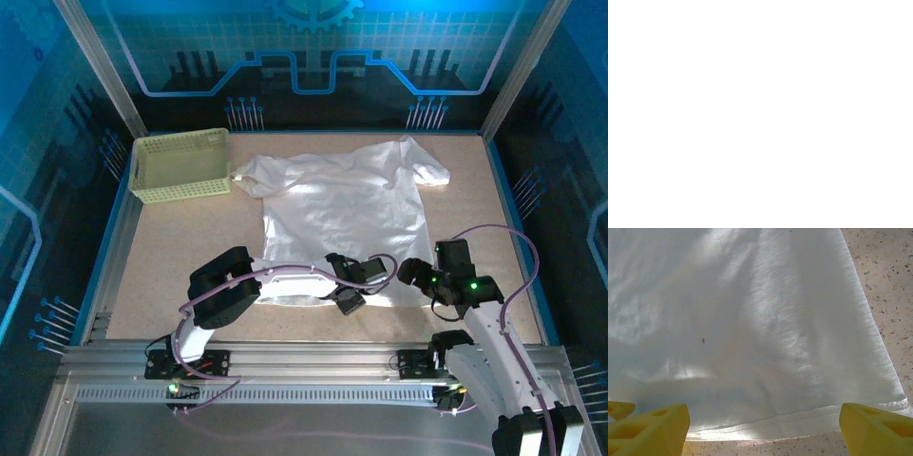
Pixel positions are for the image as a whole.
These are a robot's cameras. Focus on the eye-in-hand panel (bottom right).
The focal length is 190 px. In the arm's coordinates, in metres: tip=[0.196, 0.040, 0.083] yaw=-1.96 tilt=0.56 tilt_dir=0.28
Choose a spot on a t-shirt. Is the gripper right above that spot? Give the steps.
T-shirt: pixel (751, 323)
Going straight down, the gripper lands at: (795, 380)
Gap right in the picture ~ -0.040 m
Gap up in the picture ~ 0.052 m
Picture right, in the arm's axes = (cos(yaw), sin(yaw)) = (cos(-1.96), sin(-1.96)) = (-0.379, -0.925)
Picture up, in the arm's axes = (-sin(yaw), cos(yaw)) = (0.925, -0.379)
Move = gap right * picture right + gap up * picture up = -0.040 * (-0.379, -0.925) + 0.052 * (0.925, -0.379) = (0.063, 0.017) m
Target = tip + move = (0.196, 0.040) + (0.063, 0.017) = (0.259, 0.057) m
Length of the move = sqrt(0.063**2 + 0.017**2) = 0.065 m
Lined up (within 0.02 m)? 0.065 >= 0.02, so no
